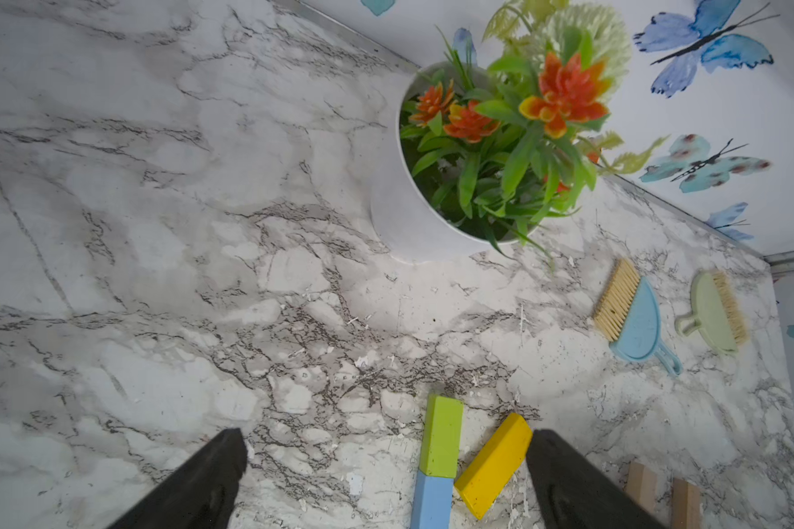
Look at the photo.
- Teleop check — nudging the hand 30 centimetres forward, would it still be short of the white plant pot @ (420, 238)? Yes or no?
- No
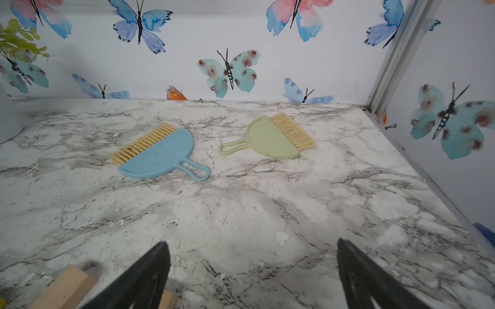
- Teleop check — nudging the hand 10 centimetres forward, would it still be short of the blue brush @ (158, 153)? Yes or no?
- Yes
